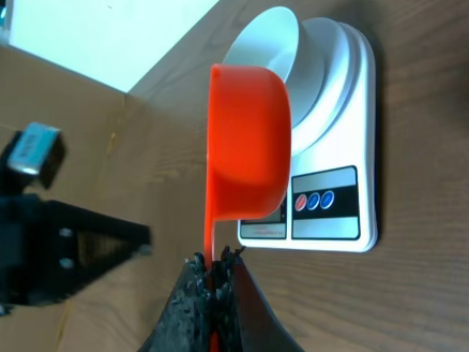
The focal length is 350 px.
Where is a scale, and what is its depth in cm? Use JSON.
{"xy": [318, 55], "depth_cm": 29.0}
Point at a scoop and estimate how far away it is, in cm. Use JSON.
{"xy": [248, 113], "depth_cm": 10.1}
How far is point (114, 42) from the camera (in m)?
0.871
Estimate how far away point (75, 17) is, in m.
0.807
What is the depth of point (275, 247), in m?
0.317
